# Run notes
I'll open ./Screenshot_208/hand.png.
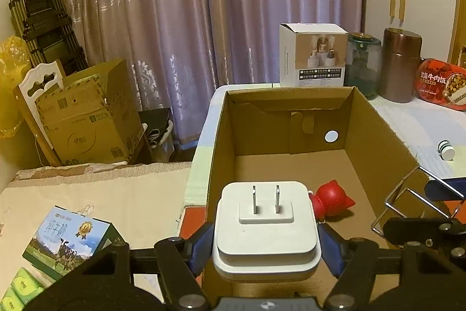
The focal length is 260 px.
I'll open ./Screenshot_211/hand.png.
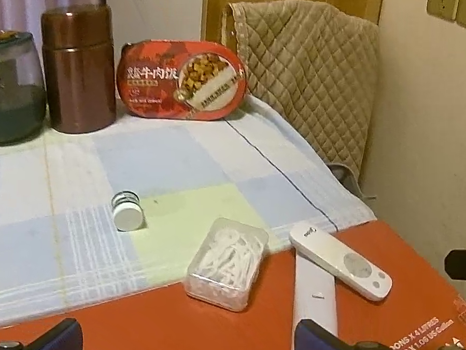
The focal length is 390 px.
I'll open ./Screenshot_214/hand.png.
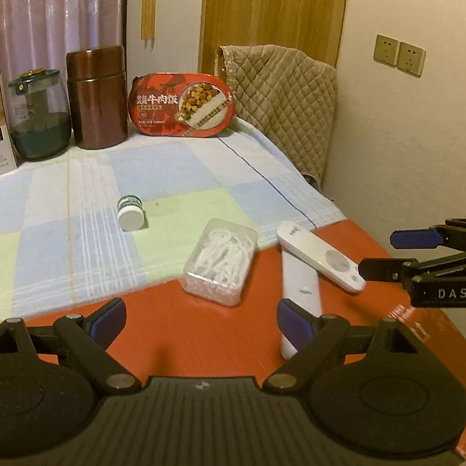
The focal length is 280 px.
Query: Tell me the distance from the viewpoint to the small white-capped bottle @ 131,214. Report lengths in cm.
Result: 31
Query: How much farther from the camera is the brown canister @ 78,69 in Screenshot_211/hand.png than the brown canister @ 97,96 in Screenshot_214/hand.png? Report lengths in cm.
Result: 10
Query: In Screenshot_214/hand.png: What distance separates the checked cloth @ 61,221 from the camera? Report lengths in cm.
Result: 33
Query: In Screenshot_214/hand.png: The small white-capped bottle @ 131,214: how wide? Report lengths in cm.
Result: 3
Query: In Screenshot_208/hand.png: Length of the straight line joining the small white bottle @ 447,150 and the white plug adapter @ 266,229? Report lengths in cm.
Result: 48
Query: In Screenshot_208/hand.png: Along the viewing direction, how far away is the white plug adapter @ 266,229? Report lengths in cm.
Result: 13
